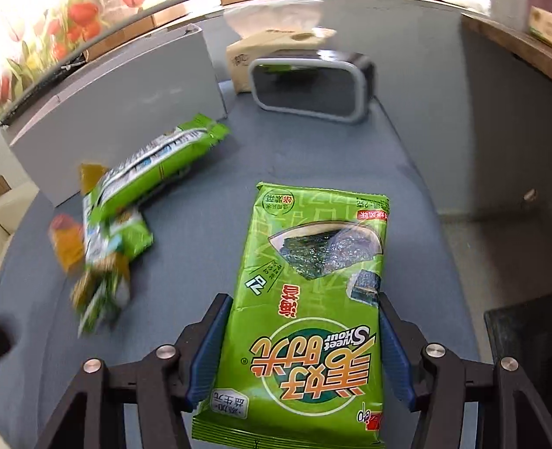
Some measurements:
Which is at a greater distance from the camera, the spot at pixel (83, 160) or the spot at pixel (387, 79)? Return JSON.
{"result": "spot at pixel (387, 79)"}
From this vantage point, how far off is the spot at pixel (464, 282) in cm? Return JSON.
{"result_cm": 69.8}
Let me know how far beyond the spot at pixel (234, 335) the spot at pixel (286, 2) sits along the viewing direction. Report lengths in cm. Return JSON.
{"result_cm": 15.1}
